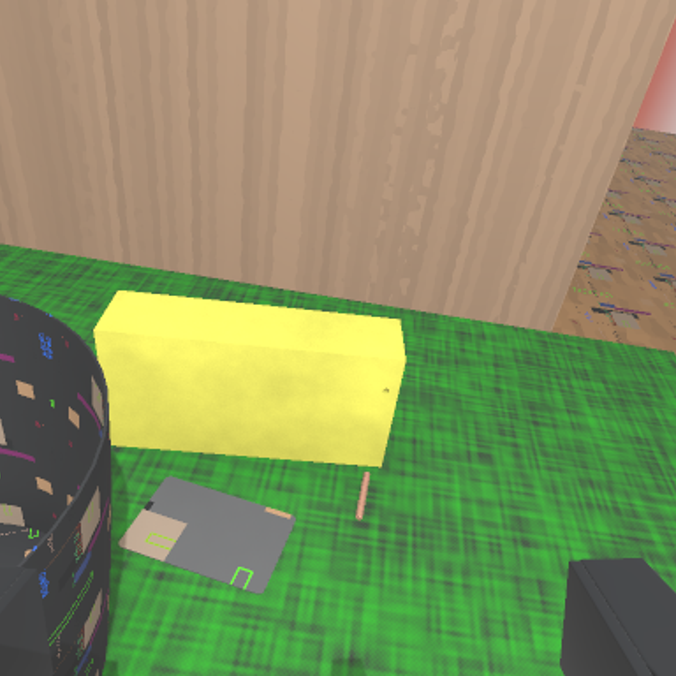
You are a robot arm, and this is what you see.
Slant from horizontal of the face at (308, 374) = 90 deg
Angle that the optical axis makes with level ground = 35 deg
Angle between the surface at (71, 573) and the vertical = 5 deg
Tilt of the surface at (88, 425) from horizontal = 85 deg
